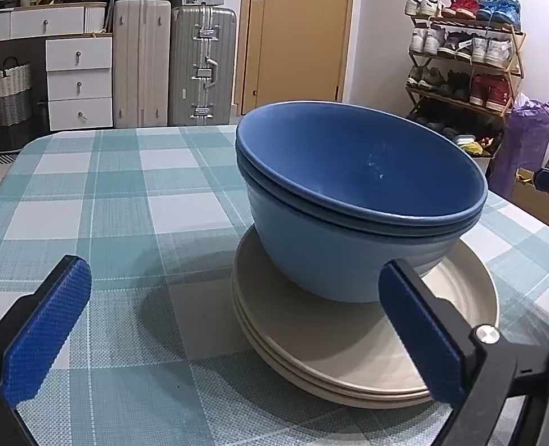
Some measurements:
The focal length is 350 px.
Query: In this picture, how far from the camera is the spot at pixel [439, 101]?
Result: 76.7 inches
Query: Looking at this photo, what's the depth of the spot at pixel [64, 225]?
Result: 12.5 inches
Query: how far away is the spot at pixel [216, 325] from the camera in this shot
Result: 9.7 inches
Query: Let me check the distance from the spot at pixel [92, 16] to the spot at pixel [51, 31].
Result: 9.1 inches
Query: Camera-to-spot at pixel [411, 178] range?
Result: 10.9 inches
Query: please estimate depth for the spot at pixel [158, 319]
Result: 9.5 inches
